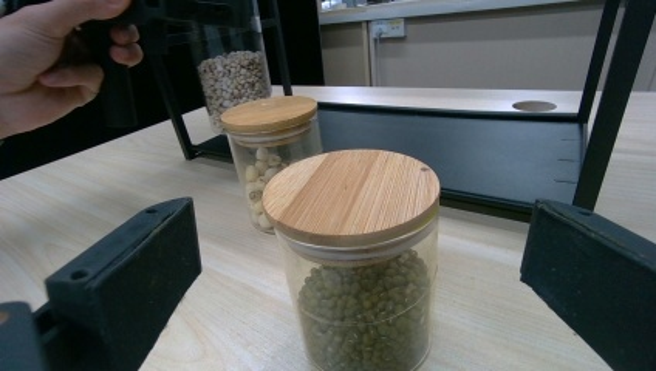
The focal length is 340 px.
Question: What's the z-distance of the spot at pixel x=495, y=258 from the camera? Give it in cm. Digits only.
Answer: 21.4

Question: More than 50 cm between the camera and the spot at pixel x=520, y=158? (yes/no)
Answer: No

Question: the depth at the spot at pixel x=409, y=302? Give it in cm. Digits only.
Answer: 14.2

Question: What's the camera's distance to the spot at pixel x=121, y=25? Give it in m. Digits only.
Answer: 0.288

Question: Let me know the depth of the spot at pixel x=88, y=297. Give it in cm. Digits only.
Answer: 5.5

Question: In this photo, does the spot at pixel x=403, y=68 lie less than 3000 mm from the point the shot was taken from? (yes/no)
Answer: Yes

